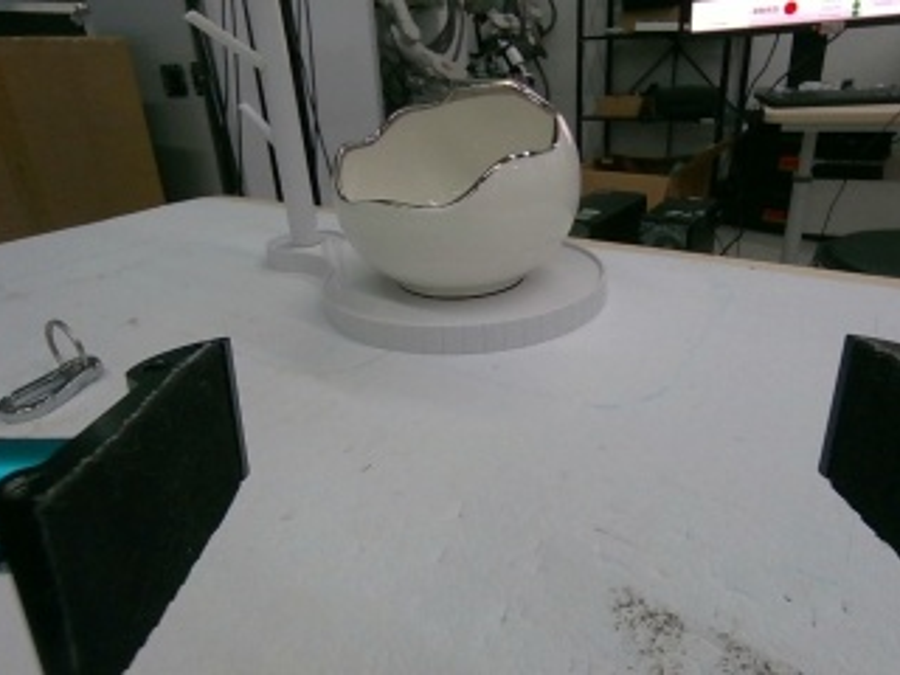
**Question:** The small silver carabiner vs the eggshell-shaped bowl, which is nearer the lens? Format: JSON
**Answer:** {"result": "small silver carabiner"}

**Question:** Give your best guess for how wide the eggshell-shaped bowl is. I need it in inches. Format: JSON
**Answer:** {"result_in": 4.8}

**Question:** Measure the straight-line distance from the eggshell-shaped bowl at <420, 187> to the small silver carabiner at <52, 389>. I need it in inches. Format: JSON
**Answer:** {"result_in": 8.5}

